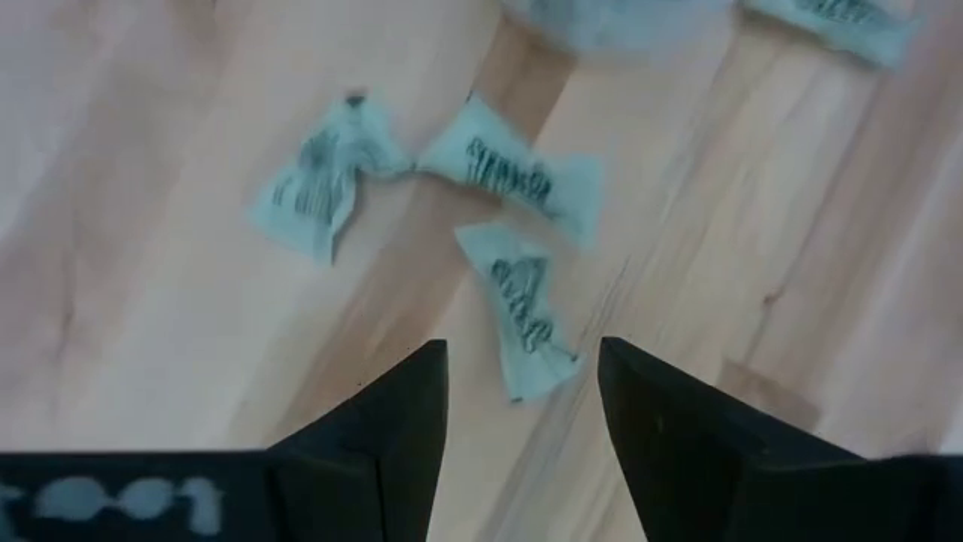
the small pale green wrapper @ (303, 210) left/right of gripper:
Left.
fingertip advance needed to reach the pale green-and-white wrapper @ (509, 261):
1.8 inches.
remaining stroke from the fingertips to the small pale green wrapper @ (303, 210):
1.8 inches.
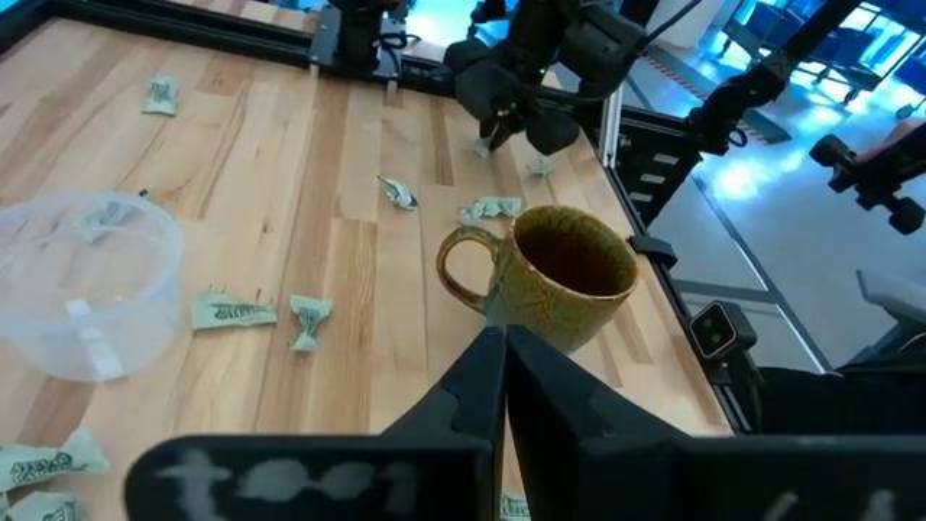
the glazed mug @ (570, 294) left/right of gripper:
Right.
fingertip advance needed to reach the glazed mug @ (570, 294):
7.6 inches.
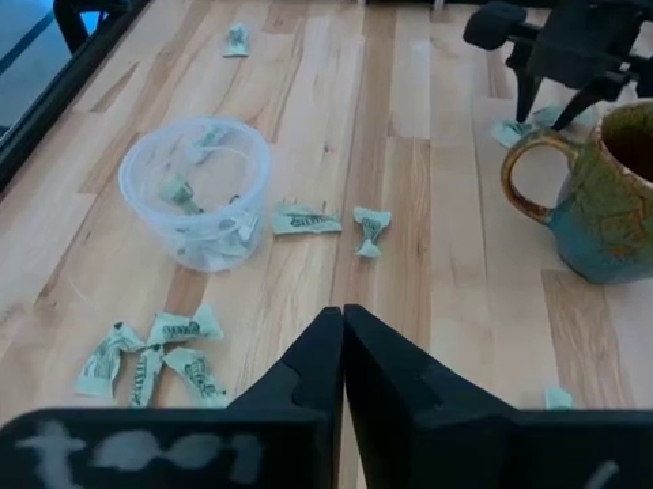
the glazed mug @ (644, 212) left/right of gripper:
Right.
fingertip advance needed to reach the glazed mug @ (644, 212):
6.2 inches.
